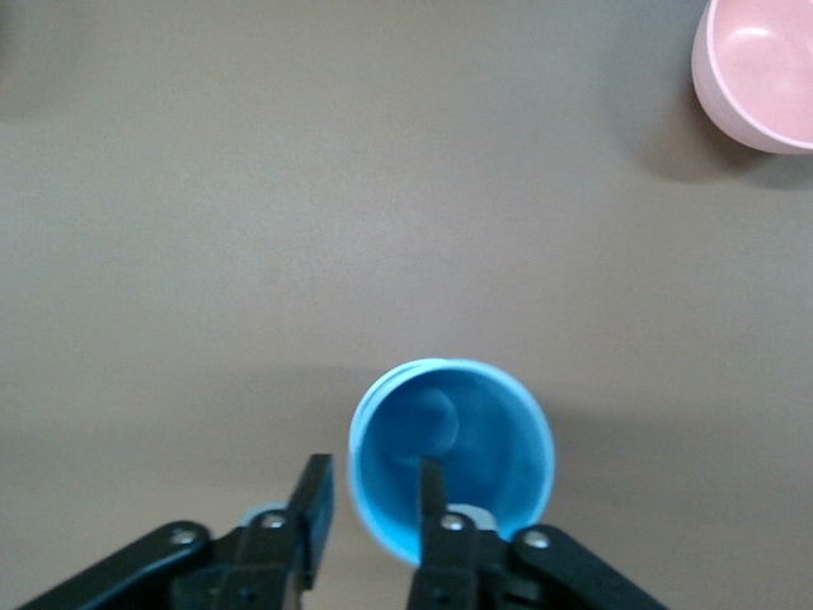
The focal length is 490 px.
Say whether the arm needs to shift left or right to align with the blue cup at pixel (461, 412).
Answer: Right, that's it.
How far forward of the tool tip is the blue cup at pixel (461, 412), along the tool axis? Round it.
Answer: 5 in from the fingertips.
